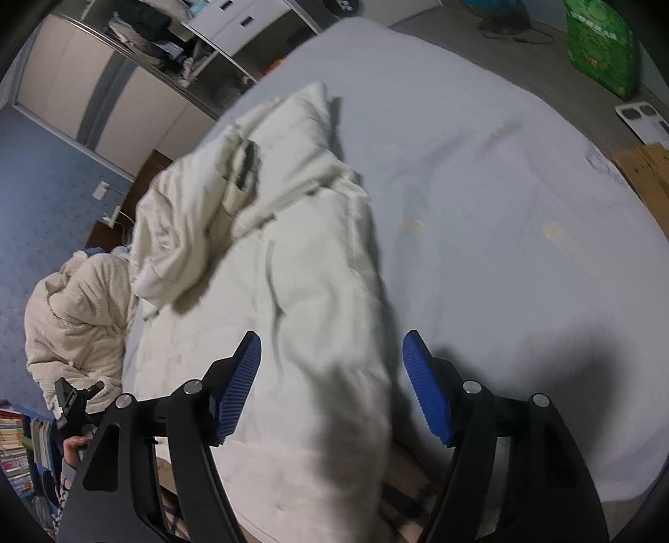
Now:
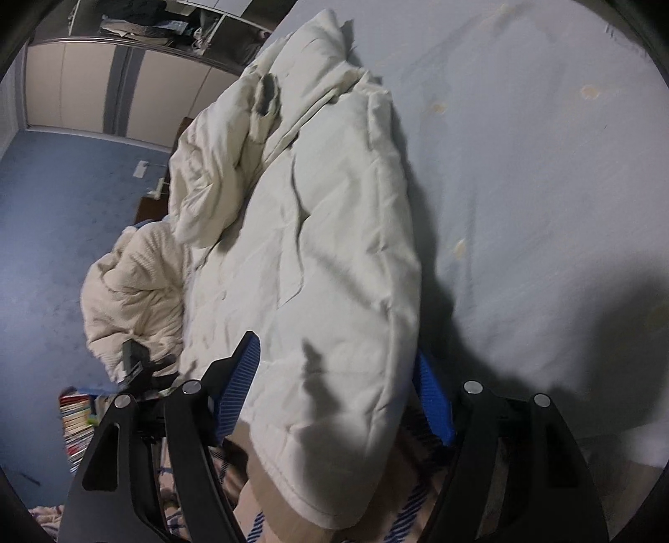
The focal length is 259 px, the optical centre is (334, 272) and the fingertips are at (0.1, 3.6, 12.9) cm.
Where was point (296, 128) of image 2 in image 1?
[271, 210]
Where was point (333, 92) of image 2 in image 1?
[315, 184]
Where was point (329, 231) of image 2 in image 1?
[309, 341]
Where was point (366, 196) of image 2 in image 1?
[346, 315]
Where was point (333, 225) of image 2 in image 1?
[313, 336]
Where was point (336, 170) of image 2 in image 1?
[316, 280]
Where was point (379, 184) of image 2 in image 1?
[358, 307]
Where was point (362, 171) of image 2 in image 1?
[342, 289]
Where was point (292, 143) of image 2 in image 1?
[265, 225]
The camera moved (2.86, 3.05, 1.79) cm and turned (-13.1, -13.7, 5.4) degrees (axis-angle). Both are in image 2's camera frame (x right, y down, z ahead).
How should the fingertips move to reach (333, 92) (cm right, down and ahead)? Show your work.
In image 1: (315, 184)
Lens distortion: large, but it has little effect on this depth
With the camera's turn undone = (315, 184) rotated by (13.1, 13.7, -5.4) degrees = (367, 109)
Parallax in x = 367 - 333 = 34 px
Pixels from centre = 367 - 334 = 33 px
Depth = (focal length * move right - pixels from centre * move ahead) / parallax = (259 * 2.86 - 33 * 1.79) / 34 = (740.74 - 59.07) / 34 = 681.67 / 34 = 20.0 cm
Right of the camera: about -0.1 cm
Down from the camera: about -17.0 cm
From the fingertips = (right, down, depth) - fingertips = (-0.1, -17.0, 20.0) - (0.1, 3.6, 12.9) = (-0.2, -20.6, 7.1) cm
Between the fingers? no
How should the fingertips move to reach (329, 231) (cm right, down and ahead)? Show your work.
In image 1: (309, 341)
Lens distortion: small
With the camera's turn undone = (309, 341) rotated by (13.1, 13.7, -5.4) degrees = (375, 279)
Parallax in y = 279 - 231 = 48 px
Pixels from centre = 279 - 272 = 7 px
Depth = (focal length * move down - pixels from centre * move ahead) / parallax = (259 * 3.05 - 7 * 1.79) / 48 = (789.95 - 12.53) / 48 = 777.42 / 48 = 16.2 cm
Right of the camera = (x - centre x) * depth / focal length = (329 - 334) * 16.2 / 259 = -0.3 cm
Down from the camera = (y - centre y) * depth / focal length = (231 - 272) * 16.2 / 259 = -2.6 cm
From the fingertips = (right, down, depth) - fingertips = (-0.3, -2.6, 16.2) - (0.1, 3.6, 12.9) = (-0.4, -6.2, 3.3) cm
Between the fingers? no
